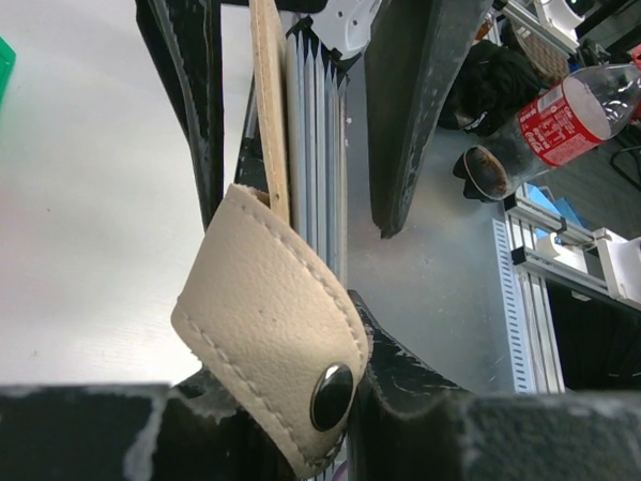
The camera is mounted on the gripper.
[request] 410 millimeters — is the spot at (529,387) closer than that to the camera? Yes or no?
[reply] No.
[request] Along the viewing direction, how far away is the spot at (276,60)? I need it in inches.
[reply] 3.7 inches from the camera.
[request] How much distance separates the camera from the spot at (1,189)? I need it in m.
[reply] That's 0.423 meters.
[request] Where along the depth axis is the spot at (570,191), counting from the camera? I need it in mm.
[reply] Close to 2970 millimeters.
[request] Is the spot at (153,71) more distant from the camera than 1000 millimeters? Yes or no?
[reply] No.
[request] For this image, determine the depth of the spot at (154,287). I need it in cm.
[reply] The depth is 46.0 centimeters.
